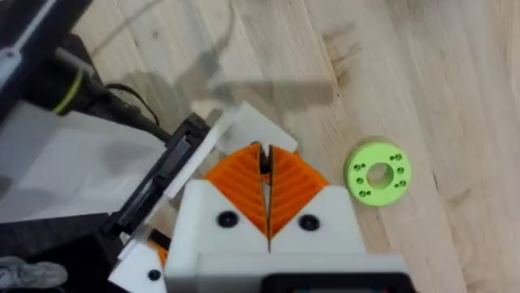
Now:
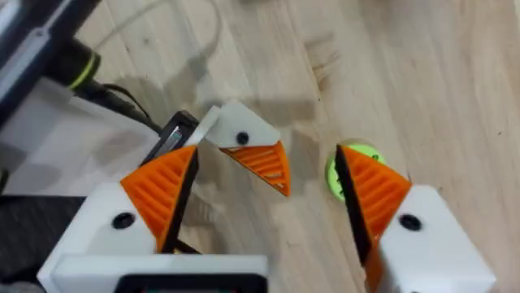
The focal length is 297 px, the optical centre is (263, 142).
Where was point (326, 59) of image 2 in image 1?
[346, 51]
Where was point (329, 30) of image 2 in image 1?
[350, 20]
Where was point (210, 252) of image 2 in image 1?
hidden
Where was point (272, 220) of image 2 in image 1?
hidden
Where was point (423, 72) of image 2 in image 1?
[453, 64]
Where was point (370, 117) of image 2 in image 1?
[392, 114]
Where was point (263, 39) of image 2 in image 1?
[278, 30]
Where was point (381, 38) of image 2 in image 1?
[407, 28]
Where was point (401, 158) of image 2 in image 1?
[426, 157]
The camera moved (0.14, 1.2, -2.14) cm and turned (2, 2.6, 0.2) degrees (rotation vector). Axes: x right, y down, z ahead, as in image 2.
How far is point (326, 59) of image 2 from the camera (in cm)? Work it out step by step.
Match in image 1: (346, 51)
Lens distortion: small
Corrected for the turn = (346, 51) rotated by (-2, -2.6, -0.2) degrees = (331, 63)
Parallax in x = 331 − 326 = 5 px, too small to triangulate
Estimated depth ≈ 42.5 cm
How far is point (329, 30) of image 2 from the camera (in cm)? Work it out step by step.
Match in image 1: (350, 20)
Lens distortion: small
Corrected for the turn = (350, 20) rotated by (-2, -2.6, -0.2) degrees = (334, 33)
Parallax in x = 334 − 329 = 5 px, too small to triangulate
Estimated depth ≈ 42.0 cm
